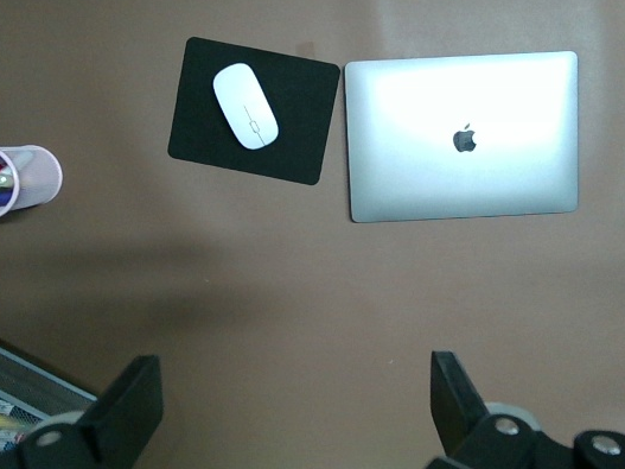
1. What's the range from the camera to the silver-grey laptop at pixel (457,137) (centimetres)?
I'd estimate 60.3 cm.
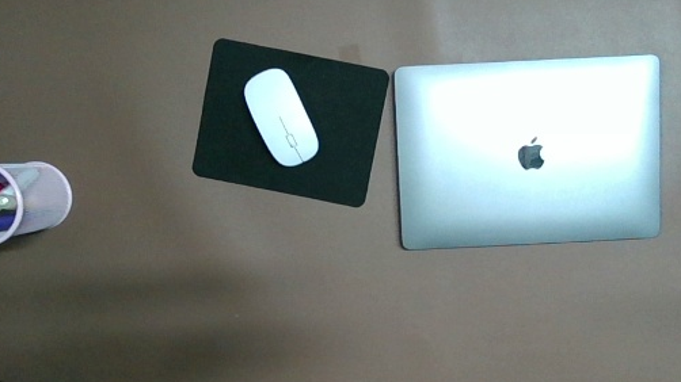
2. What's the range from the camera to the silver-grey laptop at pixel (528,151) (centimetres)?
I'd estimate 60.4 cm.
